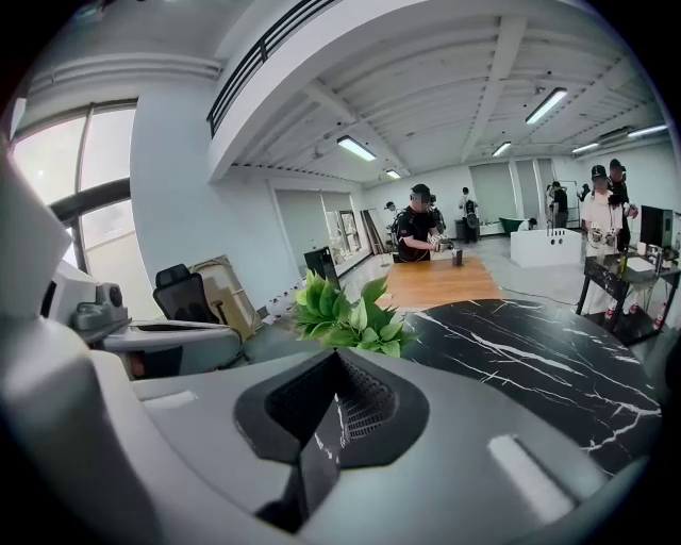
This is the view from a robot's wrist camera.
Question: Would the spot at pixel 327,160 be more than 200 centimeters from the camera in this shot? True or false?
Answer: true

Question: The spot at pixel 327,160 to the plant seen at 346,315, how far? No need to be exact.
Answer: 373 centimeters

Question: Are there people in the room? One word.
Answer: Yes

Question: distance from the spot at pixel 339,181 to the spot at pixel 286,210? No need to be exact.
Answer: 235 centimeters

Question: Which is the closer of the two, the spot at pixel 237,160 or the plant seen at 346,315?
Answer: the plant seen at 346,315

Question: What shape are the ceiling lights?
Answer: The ceiling lights are long and rectangular.

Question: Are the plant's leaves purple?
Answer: No, they're green.

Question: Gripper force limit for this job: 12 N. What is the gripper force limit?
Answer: The gripper force limit is 12 N.

